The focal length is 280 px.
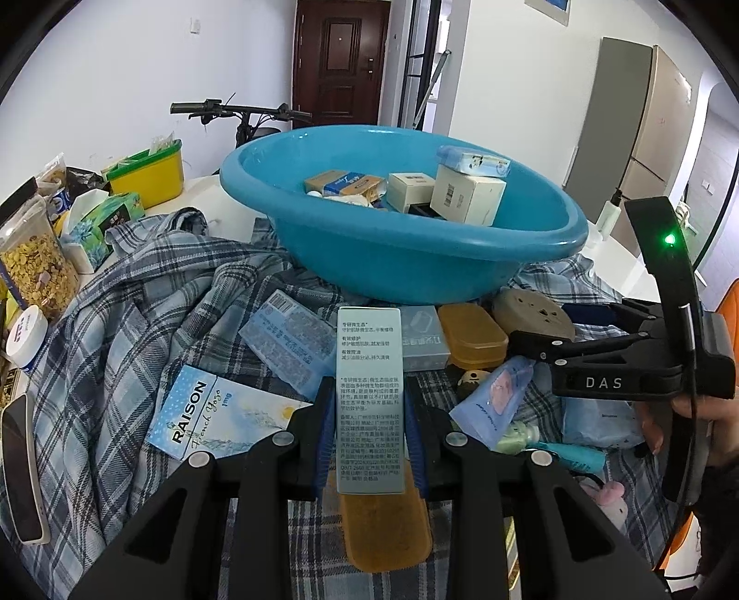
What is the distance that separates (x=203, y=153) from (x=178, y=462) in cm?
144.6

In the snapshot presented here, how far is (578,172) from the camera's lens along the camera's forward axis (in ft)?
4.367

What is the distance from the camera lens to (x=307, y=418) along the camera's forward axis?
0.089 metres

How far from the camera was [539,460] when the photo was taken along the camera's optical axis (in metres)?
0.062

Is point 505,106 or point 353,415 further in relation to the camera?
point 505,106

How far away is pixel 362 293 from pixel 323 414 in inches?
5.02

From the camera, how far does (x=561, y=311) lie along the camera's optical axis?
0.698 feet

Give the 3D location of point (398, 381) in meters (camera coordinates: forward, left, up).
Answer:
(0.113, -0.012, -0.029)

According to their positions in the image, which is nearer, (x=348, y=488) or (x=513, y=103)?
(x=348, y=488)

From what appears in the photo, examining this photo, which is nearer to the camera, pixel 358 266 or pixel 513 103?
pixel 358 266

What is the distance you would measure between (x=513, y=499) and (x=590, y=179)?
6.583ft

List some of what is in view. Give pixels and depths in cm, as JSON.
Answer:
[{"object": "cream carton", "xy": [467, 196], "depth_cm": 26.2}, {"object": "blue-and-white packet", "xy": [474, 162], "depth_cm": 24.3}]

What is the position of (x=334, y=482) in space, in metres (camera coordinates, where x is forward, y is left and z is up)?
(0.133, 0.019, -0.092)

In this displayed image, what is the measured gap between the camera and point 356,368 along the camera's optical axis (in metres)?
0.115

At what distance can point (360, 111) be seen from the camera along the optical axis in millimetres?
3292

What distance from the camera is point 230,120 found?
1.290 meters

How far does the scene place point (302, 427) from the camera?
85mm

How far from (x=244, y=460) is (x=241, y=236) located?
10.92 inches
